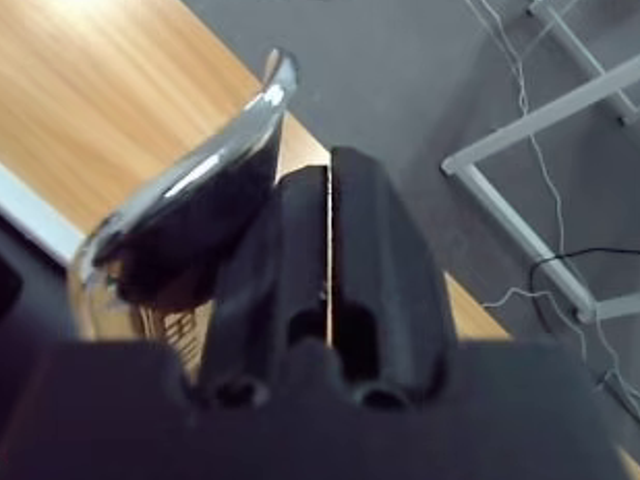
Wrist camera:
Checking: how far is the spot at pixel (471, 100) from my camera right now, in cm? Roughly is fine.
The spot at pixel (471, 100) sits about 216 cm away.

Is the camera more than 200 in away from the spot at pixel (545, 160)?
No.

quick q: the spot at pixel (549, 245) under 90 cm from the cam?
No.

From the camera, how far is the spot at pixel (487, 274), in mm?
I'd estimate 1889 mm.

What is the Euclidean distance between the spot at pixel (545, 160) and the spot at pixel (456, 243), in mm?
~719 mm

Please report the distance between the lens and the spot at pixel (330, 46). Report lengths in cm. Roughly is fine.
It's roughly 180 cm from the lens.

